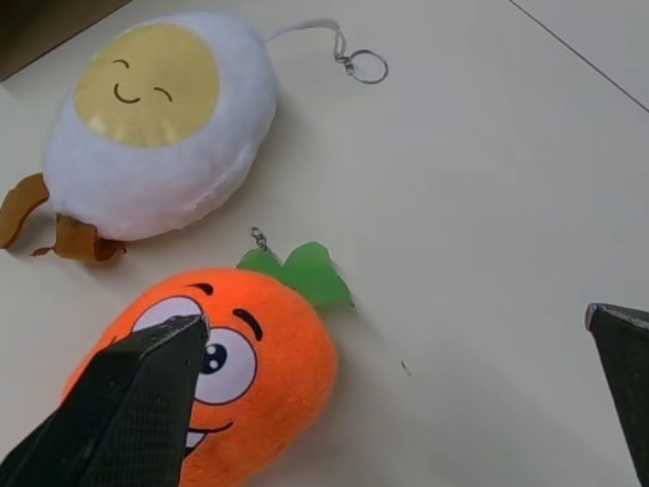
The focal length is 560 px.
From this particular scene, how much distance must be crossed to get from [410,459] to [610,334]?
0.11 metres

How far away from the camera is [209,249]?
8.38 inches

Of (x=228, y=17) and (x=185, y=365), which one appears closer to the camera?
(x=185, y=365)

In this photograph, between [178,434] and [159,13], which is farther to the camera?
[159,13]

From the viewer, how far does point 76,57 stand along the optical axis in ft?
0.79

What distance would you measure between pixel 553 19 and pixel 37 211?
0.862 ft

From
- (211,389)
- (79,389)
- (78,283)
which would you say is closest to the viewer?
(79,389)

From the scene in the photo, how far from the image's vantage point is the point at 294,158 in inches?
9.16

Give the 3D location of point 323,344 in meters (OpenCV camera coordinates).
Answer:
(-0.001, 0.029, 0.160)

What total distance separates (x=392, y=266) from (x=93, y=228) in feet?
0.35

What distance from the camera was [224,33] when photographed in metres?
0.20

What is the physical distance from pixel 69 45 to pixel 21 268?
101 mm

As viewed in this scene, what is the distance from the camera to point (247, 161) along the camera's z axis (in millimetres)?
200

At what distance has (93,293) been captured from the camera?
201 millimetres

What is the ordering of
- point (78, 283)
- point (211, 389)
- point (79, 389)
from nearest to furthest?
point (79, 389) → point (211, 389) → point (78, 283)

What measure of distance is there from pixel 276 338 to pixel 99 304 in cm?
8.3

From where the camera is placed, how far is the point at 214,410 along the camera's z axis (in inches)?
5.47

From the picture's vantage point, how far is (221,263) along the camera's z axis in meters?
0.21

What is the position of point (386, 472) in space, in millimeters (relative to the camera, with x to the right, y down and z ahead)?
(20, 76, 182)

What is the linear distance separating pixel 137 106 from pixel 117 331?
0.07 metres

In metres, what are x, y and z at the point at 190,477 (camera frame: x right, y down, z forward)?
(-0.034, 0.060, 0.141)

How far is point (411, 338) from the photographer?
0.21 m
